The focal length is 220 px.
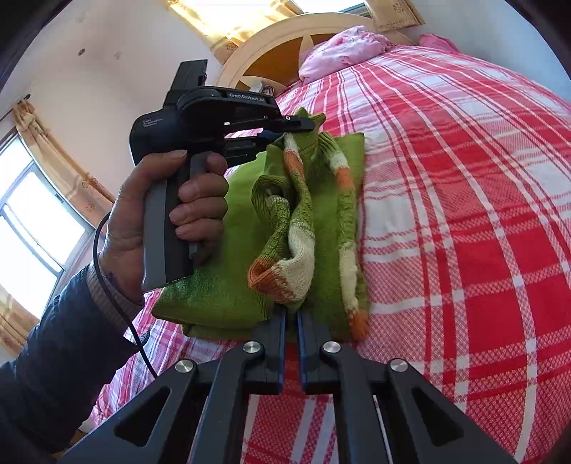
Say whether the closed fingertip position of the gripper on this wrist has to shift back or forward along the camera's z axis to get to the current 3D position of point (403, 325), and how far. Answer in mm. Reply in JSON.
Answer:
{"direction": "back", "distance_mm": 28}

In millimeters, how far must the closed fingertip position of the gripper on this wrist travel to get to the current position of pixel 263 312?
21

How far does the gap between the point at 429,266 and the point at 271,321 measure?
98 mm

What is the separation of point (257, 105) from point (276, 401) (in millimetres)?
201

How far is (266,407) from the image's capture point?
0.364 feet

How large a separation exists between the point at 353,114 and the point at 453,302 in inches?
14.03

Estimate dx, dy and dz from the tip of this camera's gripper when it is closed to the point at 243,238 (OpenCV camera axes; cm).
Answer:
(-4.0, -4.1, 6.1)

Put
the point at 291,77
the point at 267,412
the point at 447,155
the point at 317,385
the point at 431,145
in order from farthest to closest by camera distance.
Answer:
the point at 291,77
the point at 431,145
the point at 447,155
the point at 267,412
the point at 317,385

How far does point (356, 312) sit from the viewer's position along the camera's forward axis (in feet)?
0.365

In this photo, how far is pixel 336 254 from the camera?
13.8 centimetres

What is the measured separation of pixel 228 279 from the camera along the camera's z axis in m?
0.165

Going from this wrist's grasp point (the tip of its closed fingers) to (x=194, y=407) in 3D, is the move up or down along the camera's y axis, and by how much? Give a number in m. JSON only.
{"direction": "down", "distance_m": 0.020}

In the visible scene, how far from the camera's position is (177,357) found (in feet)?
0.607

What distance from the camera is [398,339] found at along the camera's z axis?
3.86 inches

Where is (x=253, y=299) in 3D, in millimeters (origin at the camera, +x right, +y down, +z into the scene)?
(-23, 38, 147)

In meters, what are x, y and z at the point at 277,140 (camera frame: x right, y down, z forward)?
(-0.010, -0.095, 0.185)

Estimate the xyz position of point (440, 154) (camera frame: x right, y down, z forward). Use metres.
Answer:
(0.149, -0.088, 0.161)

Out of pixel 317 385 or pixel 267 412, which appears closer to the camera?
pixel 317 385

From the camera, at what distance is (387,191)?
0.178 metres

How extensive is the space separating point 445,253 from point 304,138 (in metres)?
0.160

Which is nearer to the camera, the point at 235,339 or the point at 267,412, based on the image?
the point at 267,412

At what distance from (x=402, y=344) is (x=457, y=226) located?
0.086 meters

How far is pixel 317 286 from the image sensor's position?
131mm

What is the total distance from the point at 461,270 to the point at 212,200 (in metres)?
0.176

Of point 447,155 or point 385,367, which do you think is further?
point 447,155

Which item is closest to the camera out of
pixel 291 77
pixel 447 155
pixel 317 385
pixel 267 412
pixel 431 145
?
pixel 317 385

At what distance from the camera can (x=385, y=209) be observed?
0.167 m
